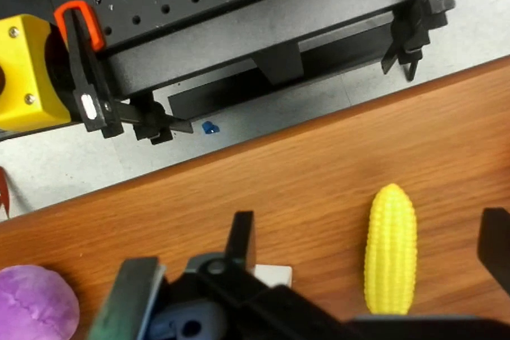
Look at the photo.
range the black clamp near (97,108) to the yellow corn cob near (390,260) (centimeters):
23.4
